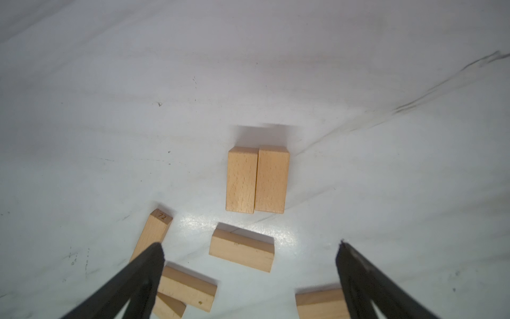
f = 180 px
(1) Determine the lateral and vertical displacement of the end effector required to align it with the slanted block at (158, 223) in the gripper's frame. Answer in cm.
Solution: Left: 11 cm, down: 8 cm
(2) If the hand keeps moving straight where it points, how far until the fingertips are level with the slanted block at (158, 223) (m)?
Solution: About 0.09 m
